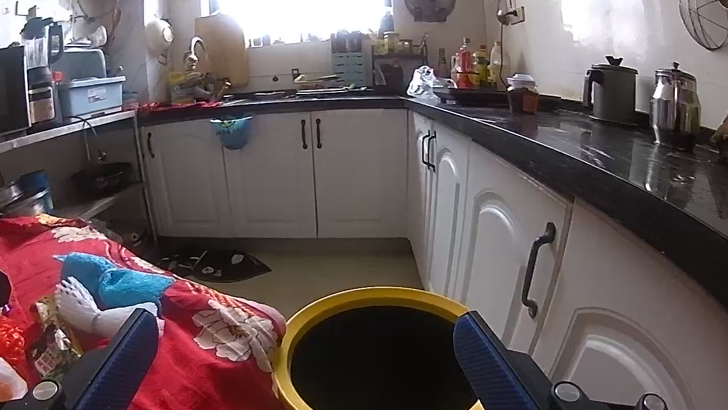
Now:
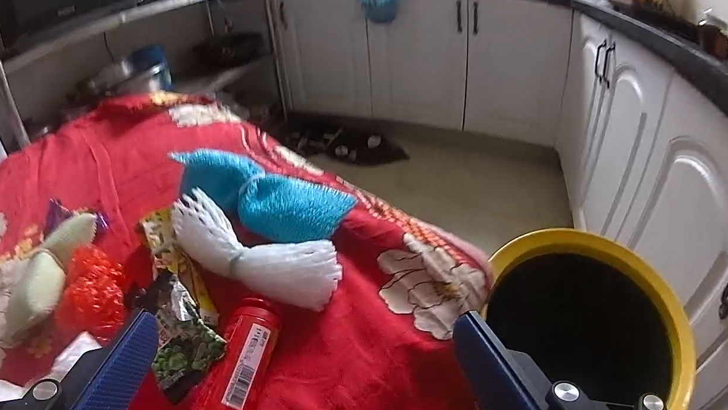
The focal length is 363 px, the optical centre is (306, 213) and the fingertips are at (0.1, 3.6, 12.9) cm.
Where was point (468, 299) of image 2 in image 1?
[257, 337]
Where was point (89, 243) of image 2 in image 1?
out of view
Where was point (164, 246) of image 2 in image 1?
[50, 316]
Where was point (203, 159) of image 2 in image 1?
[74, 258]
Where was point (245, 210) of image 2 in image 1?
[102, 290]
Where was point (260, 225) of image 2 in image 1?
[111, 299]
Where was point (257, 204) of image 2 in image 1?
[110, 286]
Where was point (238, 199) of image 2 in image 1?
[98, 285]
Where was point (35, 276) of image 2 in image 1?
out of view
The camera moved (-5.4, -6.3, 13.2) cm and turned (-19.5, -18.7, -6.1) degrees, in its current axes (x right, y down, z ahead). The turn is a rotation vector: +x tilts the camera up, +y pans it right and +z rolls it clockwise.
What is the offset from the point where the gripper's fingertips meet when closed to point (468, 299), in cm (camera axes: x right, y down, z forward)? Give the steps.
Match in image 1: (257, 337)
Lens distortion: too large to triangulate
Depth by eye ~ 24.5 cm
Right of the camera ~ 12.1 cm
Down from the camera ~ 6.4 cm
Offset = (right, down, depth) - fingertips = (12.1, 6.4, 24.5) - (0.1, 3.6, 12.9) = (12.0, 2.8, 11.6) cm
Would closing now pinch that exact spot? no
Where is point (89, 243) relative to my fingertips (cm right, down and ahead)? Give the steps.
Match in image 1: out of view, so can't triangulate
Depth by eye ~ 28.3 cm
Right of the camera ~ -19.4 cm
Down from the camera ~ 2.7 cm
Offset = (right, down, depth) - fingertips = (-19.4, 2.7, 28.3) - (0.1, 3.6, 12.9) = (-19.5, -0.9, 15.4) cm
Would closing now pinch that exact spot? no
